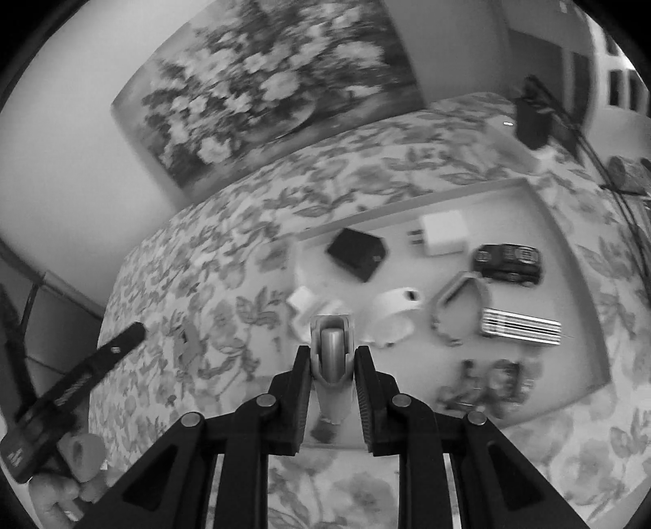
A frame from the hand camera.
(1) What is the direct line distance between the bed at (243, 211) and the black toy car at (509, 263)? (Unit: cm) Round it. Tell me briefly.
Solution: Around 42 cm.
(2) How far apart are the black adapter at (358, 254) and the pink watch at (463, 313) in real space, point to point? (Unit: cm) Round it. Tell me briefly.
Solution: Just about 11 cm.
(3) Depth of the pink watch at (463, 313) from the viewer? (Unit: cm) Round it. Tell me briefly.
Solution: Close to 20 cm.
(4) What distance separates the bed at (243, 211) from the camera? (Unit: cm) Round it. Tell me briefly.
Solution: Around 43 cm.
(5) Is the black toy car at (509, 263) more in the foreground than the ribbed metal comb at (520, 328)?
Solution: Nope
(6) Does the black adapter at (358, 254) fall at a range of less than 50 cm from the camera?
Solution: Yep
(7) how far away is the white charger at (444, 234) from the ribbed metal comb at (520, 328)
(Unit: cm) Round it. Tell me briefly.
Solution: 11 cm
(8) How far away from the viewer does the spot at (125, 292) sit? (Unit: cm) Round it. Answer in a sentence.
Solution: That's 57 cm.
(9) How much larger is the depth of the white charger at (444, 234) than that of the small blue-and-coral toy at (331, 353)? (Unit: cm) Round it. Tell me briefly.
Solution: Something like 10 cm.
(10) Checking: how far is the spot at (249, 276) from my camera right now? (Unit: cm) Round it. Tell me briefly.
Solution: Looks like 34 cm.
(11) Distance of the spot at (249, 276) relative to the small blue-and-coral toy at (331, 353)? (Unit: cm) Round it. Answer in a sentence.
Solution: My estimate is 26 cm.
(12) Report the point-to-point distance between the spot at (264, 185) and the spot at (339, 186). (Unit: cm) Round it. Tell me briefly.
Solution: Just about 18 cm.
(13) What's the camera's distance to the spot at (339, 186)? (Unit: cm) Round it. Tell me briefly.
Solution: 35 cm from the camera.
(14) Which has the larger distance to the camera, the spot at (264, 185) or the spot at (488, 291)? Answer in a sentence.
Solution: That would be the spot at (264, 185).
